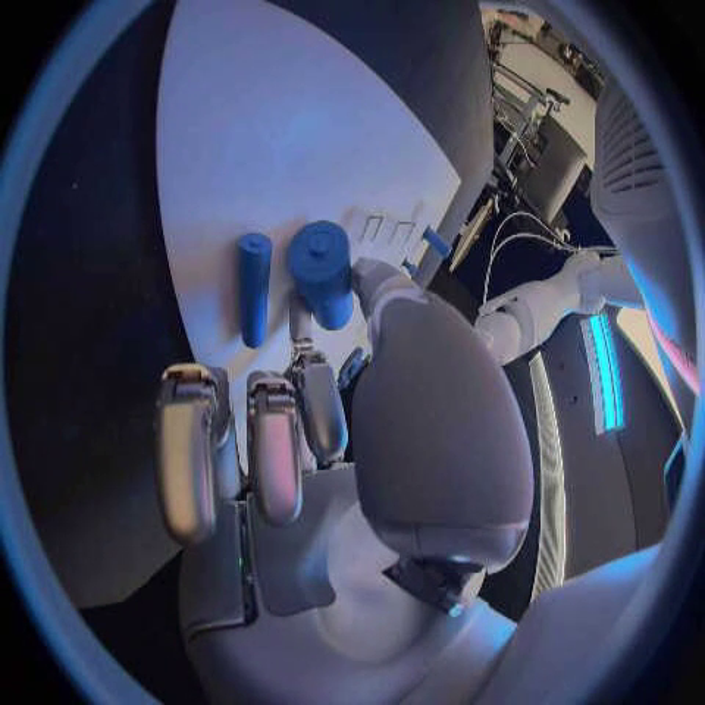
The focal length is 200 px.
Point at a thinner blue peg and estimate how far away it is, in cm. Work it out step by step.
Location: (251, 288)
Endpoints: (254, 234), (254, 347)
Size in pixels = 347 - 234 = 113 px
Actual size ≈ 5.0 cm
Distance from the camera = focal length · actual size / size in pixels = 200 · 5.0 / 113 = 8.8 cm
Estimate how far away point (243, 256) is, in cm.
7.3
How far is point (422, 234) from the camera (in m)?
0.26
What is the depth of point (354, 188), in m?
0.11
